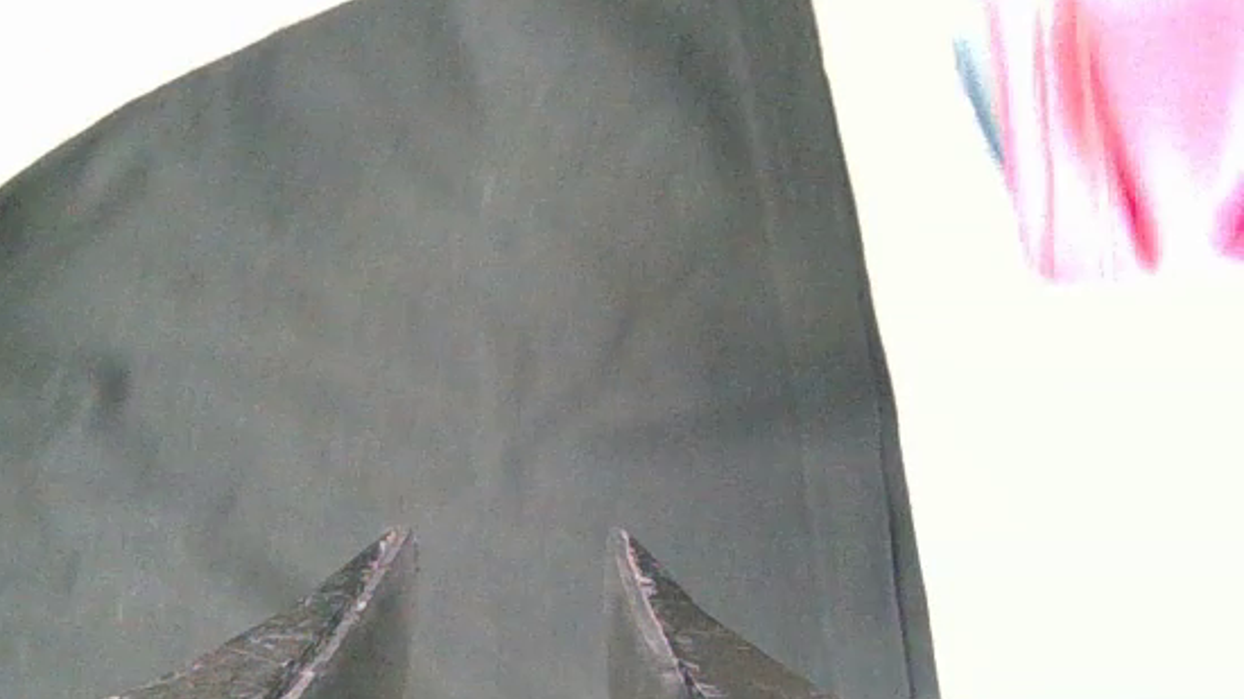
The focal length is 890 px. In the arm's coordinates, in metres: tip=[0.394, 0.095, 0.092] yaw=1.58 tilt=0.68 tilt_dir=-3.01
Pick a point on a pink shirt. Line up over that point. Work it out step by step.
Pink shirt: pixel (1116, 7)
Spot straight below the gripper: (553, 456)
Gap right in the image ≈ 0.075 m
Gap up in the image ≈ 0.077 m
Image right, in the arm's axes = (cos(yaw), sin(yaw)) = (cos(1.58), sin(1.58)) = (-0.009, 1.000)
Image up, in the arm's axes = (-sin(yaw), cos(yaw)) = (-1.000, -0.009)
Move = gap right * image right + gap up * image up = 0.075 * (-0.009, 1.000) + 0.077 * (-1.000, -0.009) = (-0.078, 0.074) m
New position = tip + move = (0.394, 0.095) + (-0.078, 0.074) = (0.316, 0.169) m
Distance to move = sqrt((-0.078)^2 + 0.074^2) = 0.108 m
Lined up before the move (within 0.02 m)? 0.108 >= 0.02, so no
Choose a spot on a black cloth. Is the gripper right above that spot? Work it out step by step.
Black cloth: pixel (482, 263)
Spot straight below the gripper: (553, 456)
Gap right in the image ≈ -0.018 m
Gap up in the image ≈ 0.048 m
Image right, in the arm's axes = (cos(yaw), sin(yaw)) = (cos(1.58), sin(1.58)) = (-0.009, 1.000)
Image up, in the arm's axes = (-sin(yaw), cos(yaw)) = (-1.000, -0.009)
Move = gap right * image right + gap up * image up = -0.018 * (-0.009, 1.000) + 0.048 * (-1.000, -0.009) = (-0.048, -0.018) m
New position = tip + move = (0.394, 0.095) + (-0.048, -0.018) = (0.346, 0.077) m
Distance to move = sqrt((-0.048)^2 + (-0.018)^2) = 0.051 m
Lined up (within 0.02 m)? 0.051 >= 0.02, so no
